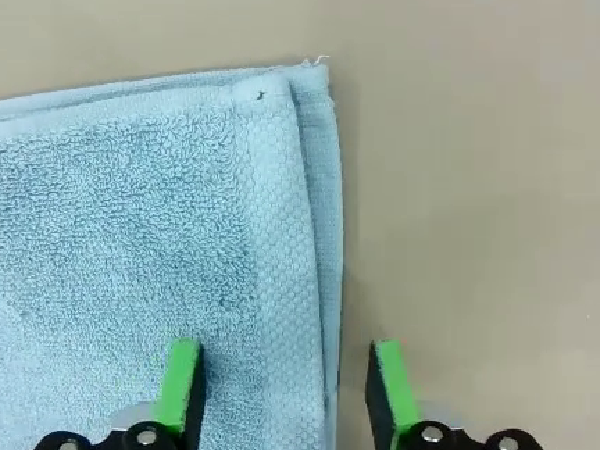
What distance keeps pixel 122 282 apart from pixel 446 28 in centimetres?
12.2

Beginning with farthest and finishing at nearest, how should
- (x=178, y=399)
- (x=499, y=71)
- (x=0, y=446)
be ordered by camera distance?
(x=0, y=446) > (x=499, y=71) > (x=178, y=399)

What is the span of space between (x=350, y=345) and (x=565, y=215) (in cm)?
7.8

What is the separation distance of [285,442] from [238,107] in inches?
4.25

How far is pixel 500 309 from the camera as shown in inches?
5.81

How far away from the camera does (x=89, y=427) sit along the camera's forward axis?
0.526 feet

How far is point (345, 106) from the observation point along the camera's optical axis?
0.138 metres

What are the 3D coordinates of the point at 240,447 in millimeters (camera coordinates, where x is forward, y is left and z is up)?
(159, 19, -76)

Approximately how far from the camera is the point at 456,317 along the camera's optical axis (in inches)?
5.85

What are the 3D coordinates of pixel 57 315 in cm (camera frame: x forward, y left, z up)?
(15.2, 8.0, -3.0)

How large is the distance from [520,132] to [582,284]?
0.177ft

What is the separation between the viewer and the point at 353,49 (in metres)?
0.134

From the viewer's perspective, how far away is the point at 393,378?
116 mm

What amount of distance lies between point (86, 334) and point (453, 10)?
0.151m

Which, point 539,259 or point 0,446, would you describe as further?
point 0,446

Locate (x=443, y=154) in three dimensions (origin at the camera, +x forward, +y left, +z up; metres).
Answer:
(0.139, -0.041, 0.020)

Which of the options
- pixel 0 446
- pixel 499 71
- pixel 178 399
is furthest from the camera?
pixel 0 446

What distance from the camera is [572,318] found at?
5.80 inches

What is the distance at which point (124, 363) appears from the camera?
0.505ft

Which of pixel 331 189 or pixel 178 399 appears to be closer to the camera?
pixel 178 399

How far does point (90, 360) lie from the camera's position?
155 mm

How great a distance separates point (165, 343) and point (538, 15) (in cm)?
15.2

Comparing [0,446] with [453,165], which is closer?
[453,165]
